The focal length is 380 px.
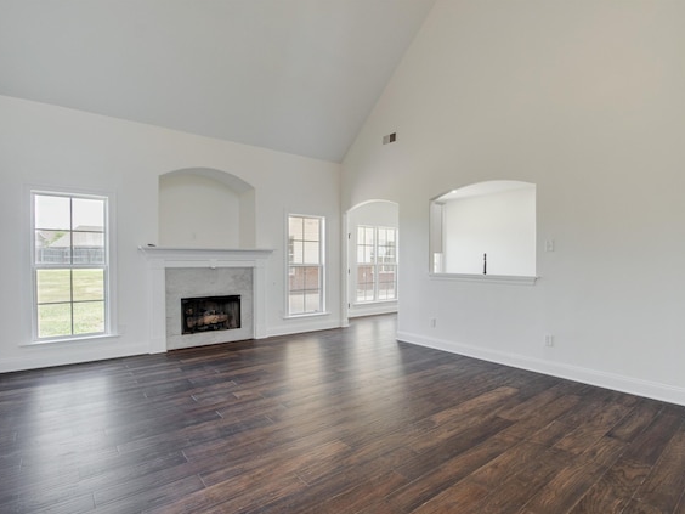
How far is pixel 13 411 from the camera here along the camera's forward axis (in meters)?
3.30

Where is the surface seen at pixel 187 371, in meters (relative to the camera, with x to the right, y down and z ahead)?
(-1.78, 1.32, 4.48)

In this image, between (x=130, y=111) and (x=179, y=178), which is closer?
(x=130, y=111)

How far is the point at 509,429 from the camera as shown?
289 centimetres

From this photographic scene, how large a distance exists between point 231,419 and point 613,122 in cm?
447

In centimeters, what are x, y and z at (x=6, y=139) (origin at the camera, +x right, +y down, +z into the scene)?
(-375, -132, 439)

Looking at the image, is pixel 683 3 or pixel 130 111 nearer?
pixel 683 3

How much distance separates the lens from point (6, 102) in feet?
14.4

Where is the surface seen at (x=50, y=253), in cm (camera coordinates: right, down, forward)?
(-350, -4, 470)

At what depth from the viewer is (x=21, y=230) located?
14.6 feet

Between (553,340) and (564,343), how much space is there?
0.11m

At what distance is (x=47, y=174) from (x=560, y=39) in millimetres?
5971

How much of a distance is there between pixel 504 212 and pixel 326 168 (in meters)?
3.66

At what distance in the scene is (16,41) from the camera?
402 cm

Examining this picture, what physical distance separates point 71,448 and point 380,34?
5652 millimetres

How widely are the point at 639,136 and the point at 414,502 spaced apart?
12.4 ft

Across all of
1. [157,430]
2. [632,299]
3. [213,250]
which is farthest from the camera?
[213,250]

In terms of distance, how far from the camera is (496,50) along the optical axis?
464cm

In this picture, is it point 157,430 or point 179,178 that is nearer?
point 157,430

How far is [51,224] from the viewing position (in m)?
4.73

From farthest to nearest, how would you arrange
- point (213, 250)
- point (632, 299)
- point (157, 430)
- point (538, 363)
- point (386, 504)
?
1. point (213, 250)
2. point (538, 363)
3. point (632, 299)
4. point (157, 430)
5. point (386, 504)

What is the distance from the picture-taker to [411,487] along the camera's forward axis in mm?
2156

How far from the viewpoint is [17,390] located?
380 cm
